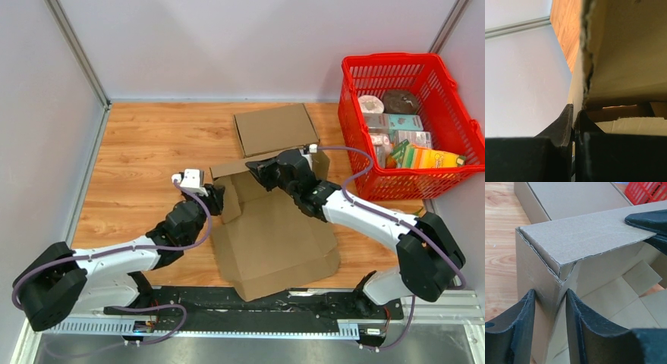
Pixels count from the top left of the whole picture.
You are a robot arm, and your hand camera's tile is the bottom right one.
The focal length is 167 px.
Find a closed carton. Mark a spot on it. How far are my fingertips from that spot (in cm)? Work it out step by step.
Where the fingertips would meet: pixel (550, 292), depth ≈ 14.9 cm
Closed carton: pixel (570, 194), depth ≈ 37.4 cm
Ahead = object depth - fingertip depth = 37.4 - 14.9 = 22.5 cm
Right of the fingertips ≈ 4.4 cm
Down from the fingertips ≈ -19.4 cm
Total distance = √(ahead² + right² + down²) = √(22.5² + 4.4² + (-19.4)²) = 30.0 cm
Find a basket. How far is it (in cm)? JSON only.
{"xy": [655, 189], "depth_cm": 47.2}
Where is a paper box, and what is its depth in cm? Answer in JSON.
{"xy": [582, 237], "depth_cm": 13.1}
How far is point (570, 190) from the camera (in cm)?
38.2
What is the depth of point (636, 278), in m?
0.346
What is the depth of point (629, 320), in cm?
32.2
